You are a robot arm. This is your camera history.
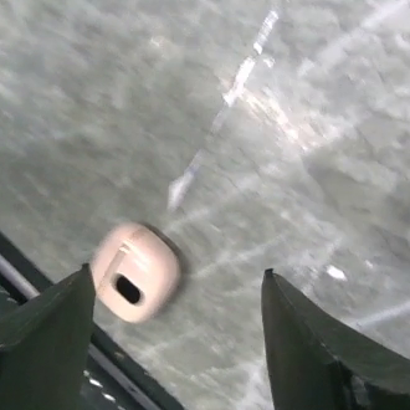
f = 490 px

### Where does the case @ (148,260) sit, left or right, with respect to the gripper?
The case @ (148,260)? left.

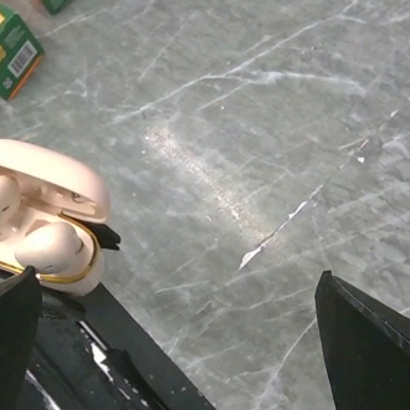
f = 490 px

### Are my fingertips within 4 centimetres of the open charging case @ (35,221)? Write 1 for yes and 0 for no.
0

